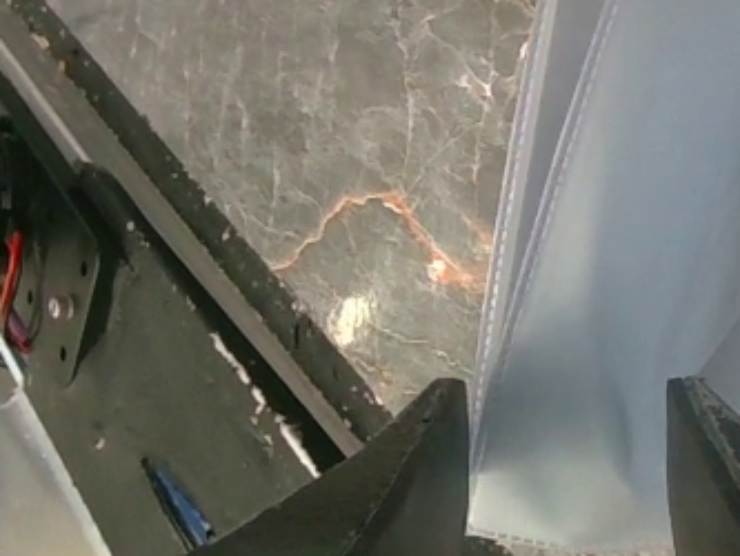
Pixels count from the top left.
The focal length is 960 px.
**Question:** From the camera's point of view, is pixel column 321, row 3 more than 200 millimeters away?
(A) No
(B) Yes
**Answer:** B

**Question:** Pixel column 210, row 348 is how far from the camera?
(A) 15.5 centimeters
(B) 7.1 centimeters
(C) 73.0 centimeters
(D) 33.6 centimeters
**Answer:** D

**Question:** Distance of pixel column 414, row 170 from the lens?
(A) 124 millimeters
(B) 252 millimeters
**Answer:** B

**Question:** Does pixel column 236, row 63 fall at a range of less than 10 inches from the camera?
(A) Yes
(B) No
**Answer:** B

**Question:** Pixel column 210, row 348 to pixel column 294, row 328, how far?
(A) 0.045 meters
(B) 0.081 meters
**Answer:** A

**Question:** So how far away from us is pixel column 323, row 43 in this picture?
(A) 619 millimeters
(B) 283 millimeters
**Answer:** B

